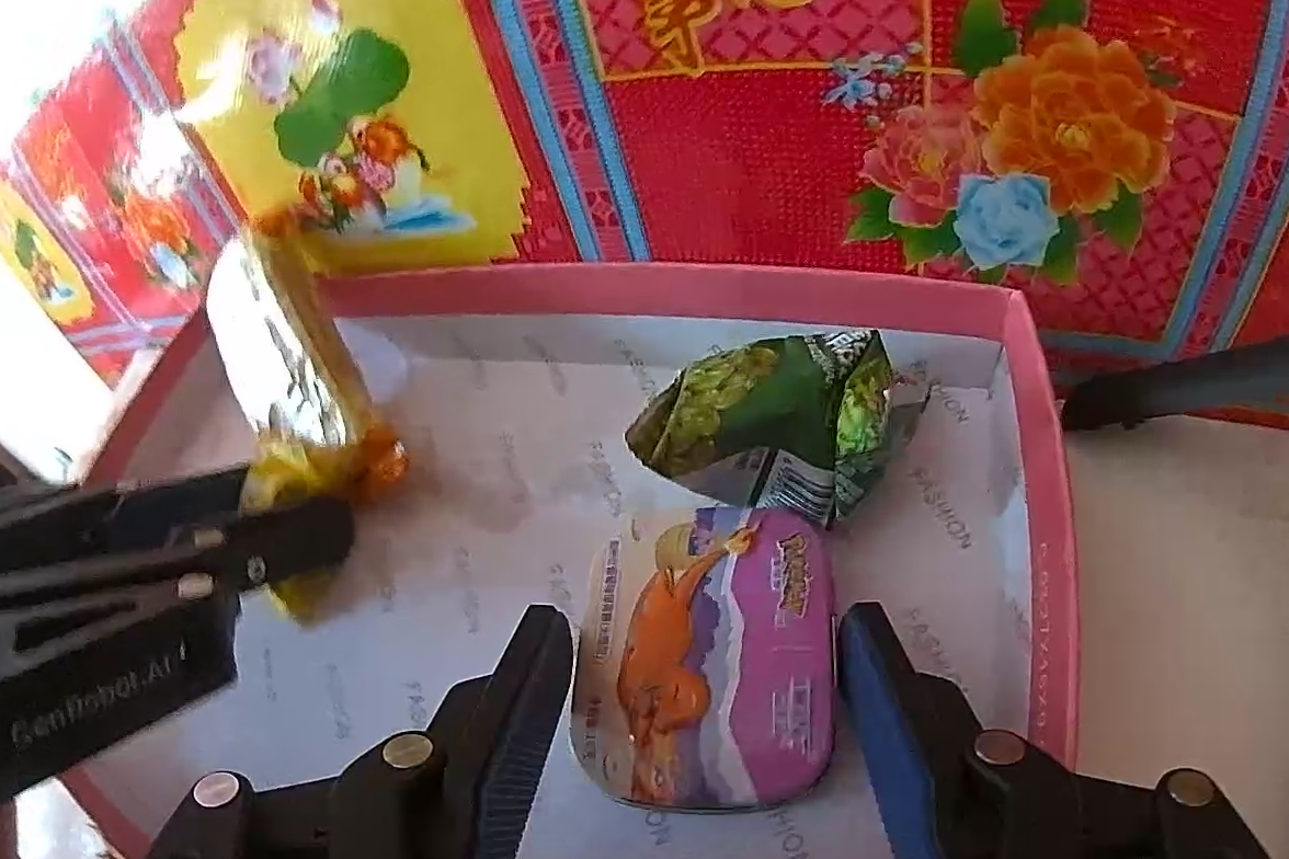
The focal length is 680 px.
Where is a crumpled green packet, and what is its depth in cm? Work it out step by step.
Pixel: (779, 416)
Edges: (751, 507), (791, 334)
Size in pixels = sqrt((791 - 751)^2 + (507 - 334)^2) = 178 px
Actual size: about 3.5 cm
Distance from the camera = focal length * actual size / size in pixels = 680 * 3.5 / 178 = 13.4 cm
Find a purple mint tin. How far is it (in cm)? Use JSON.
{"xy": [708, 659], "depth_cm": 11.4}
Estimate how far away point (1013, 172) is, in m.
0.118
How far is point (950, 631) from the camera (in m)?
0.126
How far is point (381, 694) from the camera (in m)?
0.136
